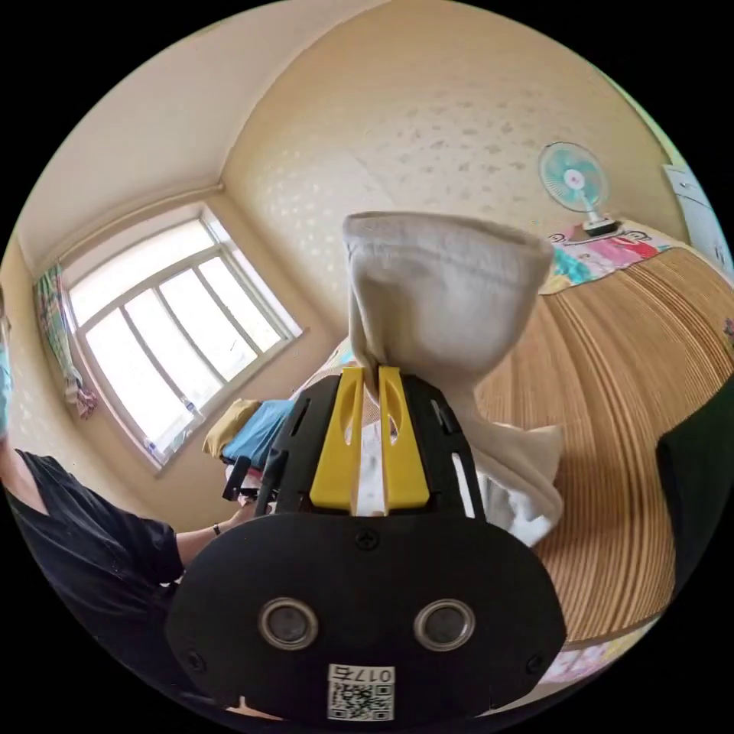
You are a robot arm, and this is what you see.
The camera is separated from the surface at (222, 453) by 80.9 centimeters.
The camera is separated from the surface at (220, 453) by 81.5 centimeters.
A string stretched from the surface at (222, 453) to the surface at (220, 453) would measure 1.6 centimeters.
